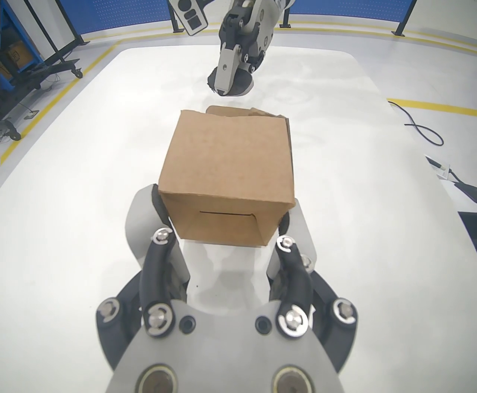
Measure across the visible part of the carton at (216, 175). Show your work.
Actual span ≈ 7.6 cm
Edges: (161, 171), (293, 181)
Span in pixels = √((293 − 161)² + (181 − 171)²) = 132 px
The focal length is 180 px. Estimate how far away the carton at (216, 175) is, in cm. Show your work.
Depth = focal length × actual span / span in pixels = 180 × 7.6 / 132 = 10.4 cm
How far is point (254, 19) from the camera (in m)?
0.184
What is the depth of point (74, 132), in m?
0.274
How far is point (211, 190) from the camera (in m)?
0.097
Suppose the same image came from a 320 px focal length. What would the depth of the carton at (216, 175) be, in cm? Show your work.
Depth = focal length × actual span / span in pixels = 320 × 7.6 / 132 = 18.4 cm
